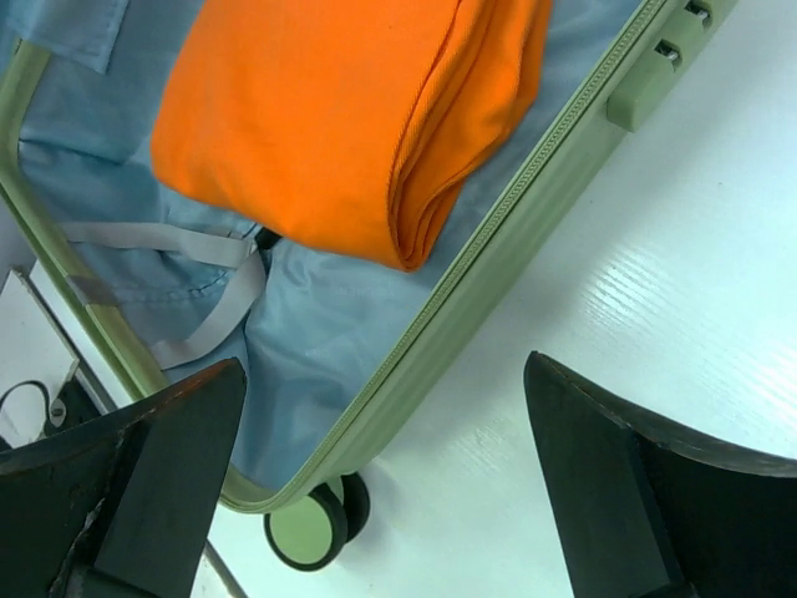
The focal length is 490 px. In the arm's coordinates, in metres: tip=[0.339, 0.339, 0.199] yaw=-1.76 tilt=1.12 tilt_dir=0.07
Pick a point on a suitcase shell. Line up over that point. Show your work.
Suitcase shell: pixel (668, 31)
Where the gripper would land: (526, 377)
Offset right in the picture ≈ 0.088 m
Offset up in the picture ≈ 0.124 m
Picture right, in the arm's axes = (cos(yaw), sin(yaw)) = (cos(-1.76), sin(-1.76)) = (-0.188, -0.982)
Picture up, in the arm's axes = (-sin(yaw), cos(yaw)) = (0.982, -0.188)
Move = offset right × picture right + offset up × picture up = 0.088 × (-0.188, -0.982) + 0.124 × (0.982, -0.188) = (0.105, -0.110) m
New position = tip + move = (0.339, 0.339) + (0.105, -0.110) = (0.444, 0.229) m
Distance to move = √(0.105² + (-0.110)²) = 0.152 m
Lined up to begin with (within 0.02 m)? 0.152 ≥ 0.02, so no
